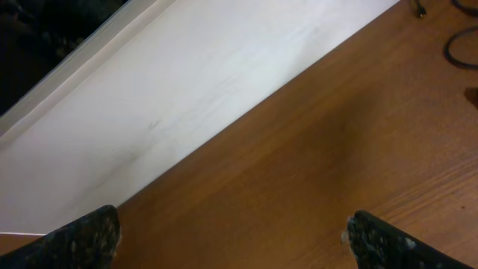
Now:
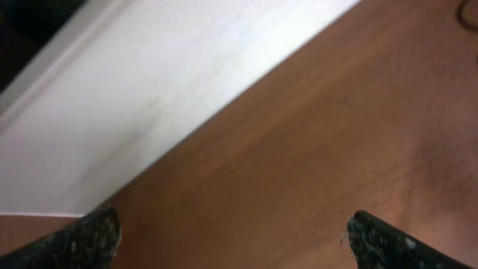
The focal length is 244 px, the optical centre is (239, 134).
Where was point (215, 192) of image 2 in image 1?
[210, 216]
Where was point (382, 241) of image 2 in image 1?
on the gripper
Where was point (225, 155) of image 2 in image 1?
[221, 179]
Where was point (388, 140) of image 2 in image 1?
[382, 169]
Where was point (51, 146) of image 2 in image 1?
[47, 165]
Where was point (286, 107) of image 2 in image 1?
[283, 132]
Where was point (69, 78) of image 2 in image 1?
[72, 99]
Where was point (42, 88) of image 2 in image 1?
[45, 108]
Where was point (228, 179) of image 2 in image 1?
[224, 203]
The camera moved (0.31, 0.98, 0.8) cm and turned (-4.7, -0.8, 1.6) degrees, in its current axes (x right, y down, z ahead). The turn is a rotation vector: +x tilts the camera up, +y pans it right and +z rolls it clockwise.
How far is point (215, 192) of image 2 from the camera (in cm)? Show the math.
Same point in image 1: (210, 216)
Lens distortion: small
Without the rotation = (210, 216) rotated by (4.7, 0.8, -1.6) degrees = (216, 195)
Parallax in y = 195 - 192 = 3 px, too small to triangulate
Depth: about 62.8 cm
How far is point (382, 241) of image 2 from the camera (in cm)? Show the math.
Same point in image 1: it moves with the camera, so can't triangulate
Depth: about 7.8 cm
